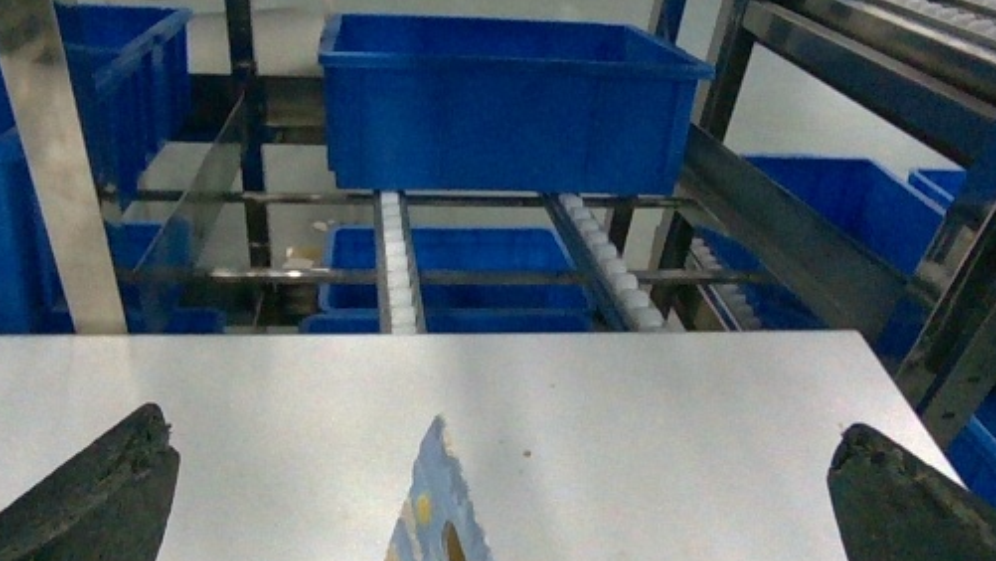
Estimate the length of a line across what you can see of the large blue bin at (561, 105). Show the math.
True size ~ 43.4 cm
Opposite edges: (327, 100), (691, 108)
Apparent size = sqrt((691 - 327)**2 + (108 - 100)**2) = 364 px
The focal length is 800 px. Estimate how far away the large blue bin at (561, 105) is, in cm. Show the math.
Depth = focal length * true size / apparent size = 800 * 43.4 / 364 = 95.4 cm
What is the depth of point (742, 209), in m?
0.982
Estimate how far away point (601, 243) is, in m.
0.872
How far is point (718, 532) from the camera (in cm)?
46.2
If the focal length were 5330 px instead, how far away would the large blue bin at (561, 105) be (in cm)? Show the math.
Depth = focal length * true size / apparent size = 5330 * 43.4 / 364 = 635.5 cm
